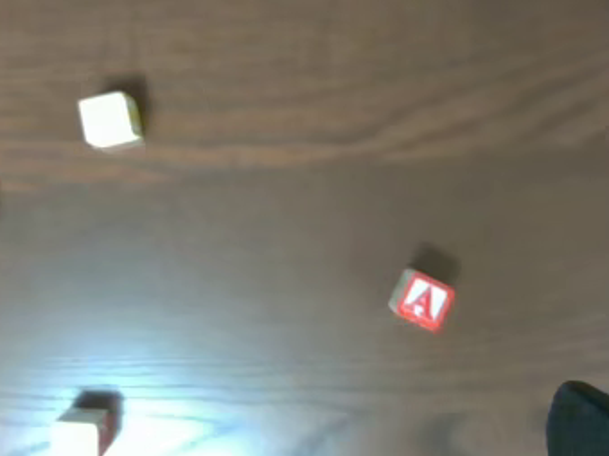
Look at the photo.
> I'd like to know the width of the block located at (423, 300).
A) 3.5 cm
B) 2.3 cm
A
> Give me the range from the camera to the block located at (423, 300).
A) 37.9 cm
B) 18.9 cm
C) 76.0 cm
A
